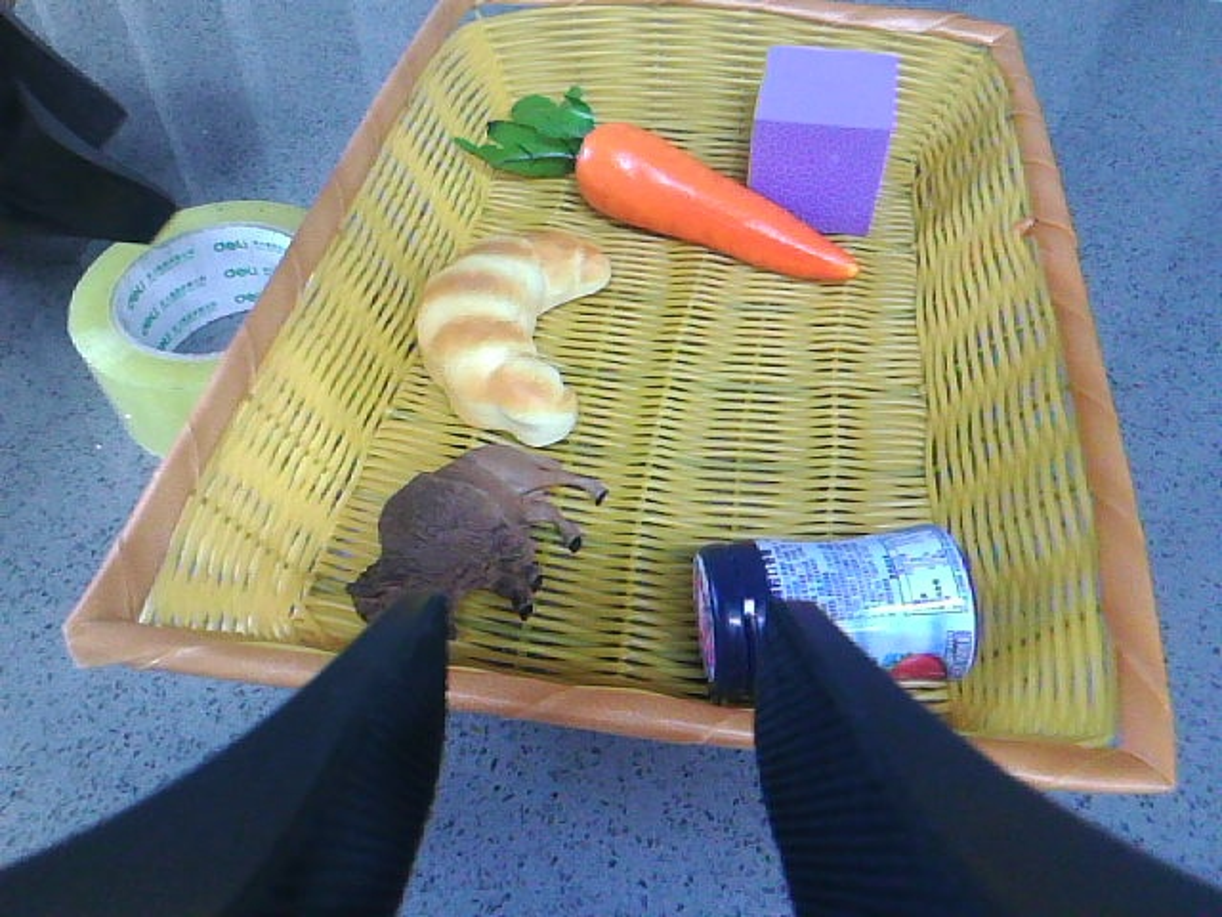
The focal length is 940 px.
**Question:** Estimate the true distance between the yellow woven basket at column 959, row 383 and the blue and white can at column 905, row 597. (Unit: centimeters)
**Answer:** 12.7 centimeters

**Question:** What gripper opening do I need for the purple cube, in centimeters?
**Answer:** 5.8 centimeters

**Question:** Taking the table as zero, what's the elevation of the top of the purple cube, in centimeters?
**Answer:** 6.8 centimeters

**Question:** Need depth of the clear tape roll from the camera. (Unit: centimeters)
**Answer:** 39.5 centimeters

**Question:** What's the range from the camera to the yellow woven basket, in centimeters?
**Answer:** 37.4 centimeters

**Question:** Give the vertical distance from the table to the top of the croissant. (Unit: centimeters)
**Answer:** 4.8 centimeters

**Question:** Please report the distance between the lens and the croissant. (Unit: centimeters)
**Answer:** 36.6 centimeters

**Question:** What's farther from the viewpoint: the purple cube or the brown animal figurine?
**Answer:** the purple cube

